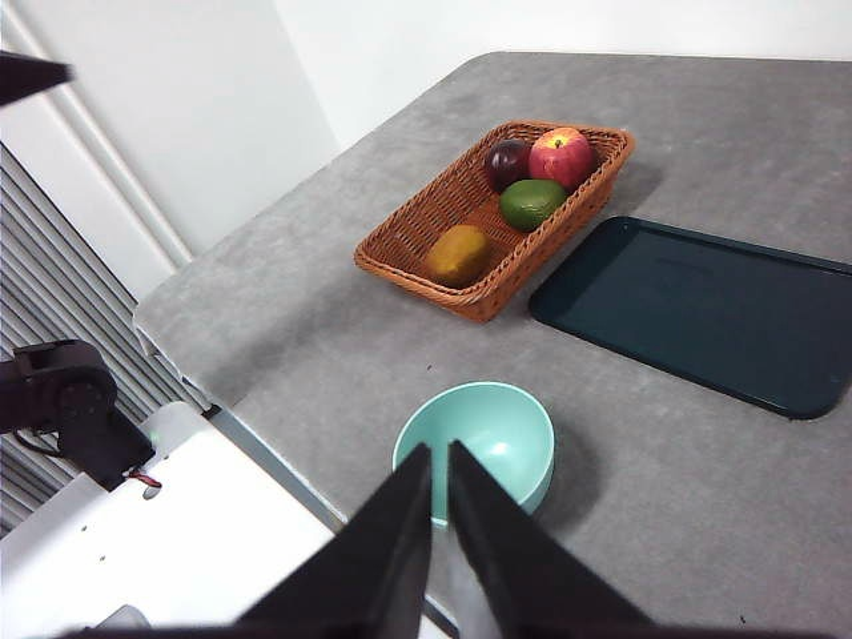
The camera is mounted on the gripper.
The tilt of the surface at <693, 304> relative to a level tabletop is 1°.
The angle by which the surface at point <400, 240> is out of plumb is 18°.
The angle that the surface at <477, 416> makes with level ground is 58°.
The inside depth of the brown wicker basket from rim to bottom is 54 millimeters.
